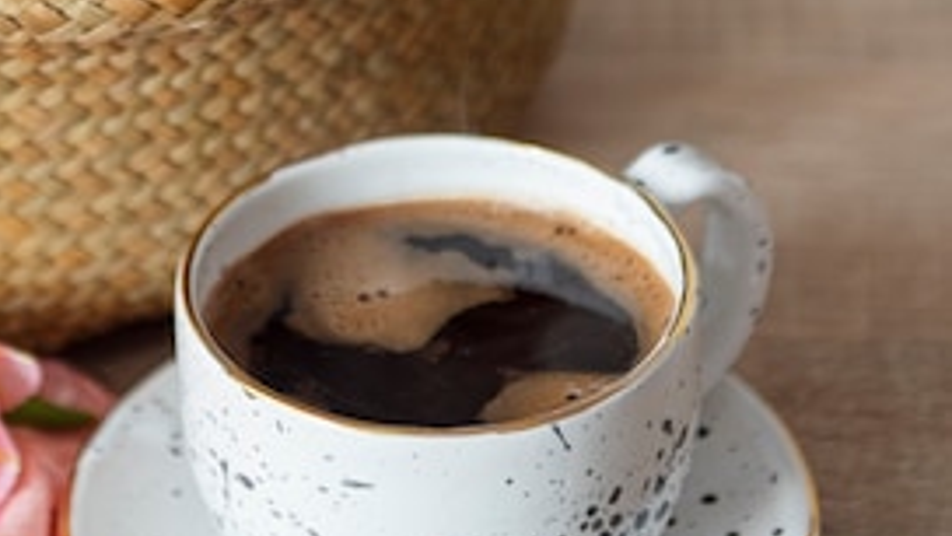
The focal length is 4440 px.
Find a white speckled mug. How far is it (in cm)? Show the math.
Location: (470, 478)
Endpoints: (225, 534), (764, 239)
Size in pixels = √((764 - 225)² + (534 - 239)²) = 614 px
Real size ≈ 12.1 cm
Depth = focal length · real size / size in pixels = 4440 · 12.1 / 614 = 87.5 cm
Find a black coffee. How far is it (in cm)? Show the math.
Location: (439, 313)
Endpoints: (208, 313), (670, 310)
Size in pixels = √((670 - 208)² + (313 - 310)²) = 462 px
Real size ≈ 9.4 cm
Depth = focal length · real size / size in pixels = 4440 · 9.4 / 462 = 90.3 cm
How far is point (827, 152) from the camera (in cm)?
107.7
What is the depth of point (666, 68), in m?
1.120
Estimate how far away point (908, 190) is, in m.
1.061
